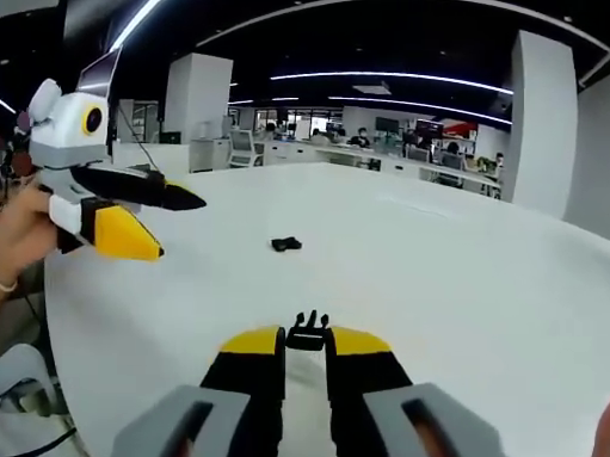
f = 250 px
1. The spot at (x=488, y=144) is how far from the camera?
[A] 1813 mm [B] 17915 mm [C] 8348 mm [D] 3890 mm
D
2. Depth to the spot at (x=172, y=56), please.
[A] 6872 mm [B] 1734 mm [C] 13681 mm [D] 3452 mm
D
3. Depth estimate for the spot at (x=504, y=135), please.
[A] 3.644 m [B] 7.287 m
A
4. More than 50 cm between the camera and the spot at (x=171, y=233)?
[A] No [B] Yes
A
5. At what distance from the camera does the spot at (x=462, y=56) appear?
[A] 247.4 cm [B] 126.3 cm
A
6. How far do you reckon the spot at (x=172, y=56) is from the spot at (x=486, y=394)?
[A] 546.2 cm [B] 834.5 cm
A
